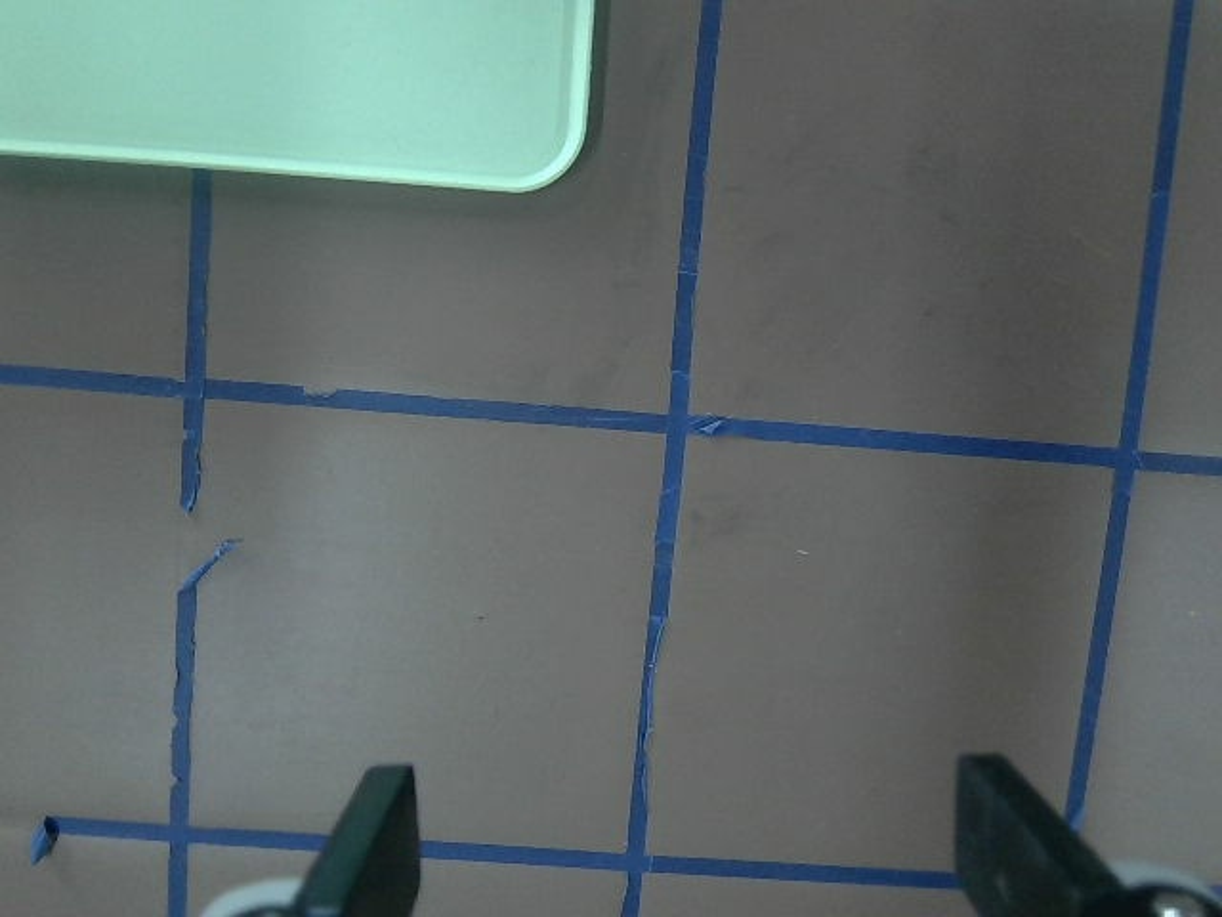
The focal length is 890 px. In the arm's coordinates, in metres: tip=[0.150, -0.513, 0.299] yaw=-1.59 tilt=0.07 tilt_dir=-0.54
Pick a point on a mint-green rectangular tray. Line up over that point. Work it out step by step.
Mint-green rectangular tray: at (455, 94)
Going straight down, the gripper lands at: (623, 549)
Offset right in the image ≈ -0.077 m
Offset up in the image ≈ 0.226 m
Image right, in the arm's axes = (cos(yaw), sin(yaw)) = (cos(-1.59), sin(-1.59)) = (-0.019, -1.000)
Image up, in the arm's axes = (-sin(yaw), cos(yaw)) = (1.000, -0.019)
Move = offset right * image right + offset up * image up = -0.077 * (-0.019, -1.000) + 0.226 * (1.000, -0.019) = (0.227, 0.073) m
Goal = tip + move = (0.150, -0.513) + (0.227, 0.073) = (0.377, -0.440) m
Distance to move = sqrt(0.227^2 + 0.073^2) = 0.238 m
Lined up already (within 0.02 m)? 0.238 >= 0.02, so no
